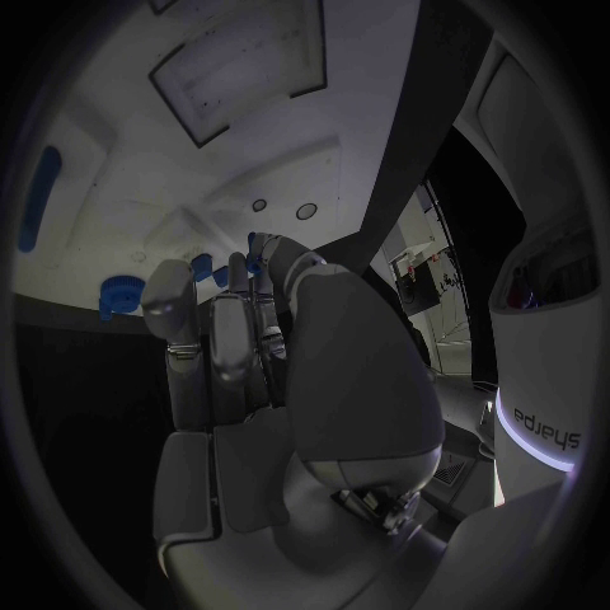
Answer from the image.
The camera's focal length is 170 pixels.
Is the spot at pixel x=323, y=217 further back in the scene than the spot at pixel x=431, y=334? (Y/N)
N
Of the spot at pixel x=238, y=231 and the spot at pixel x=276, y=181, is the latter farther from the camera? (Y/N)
N
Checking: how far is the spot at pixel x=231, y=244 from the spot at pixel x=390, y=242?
1609 mm
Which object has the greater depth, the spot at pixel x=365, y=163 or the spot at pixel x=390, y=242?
the spot at pixel x=390, y=242
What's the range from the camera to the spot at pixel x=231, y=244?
167 mm
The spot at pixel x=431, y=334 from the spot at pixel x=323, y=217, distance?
4635 mm
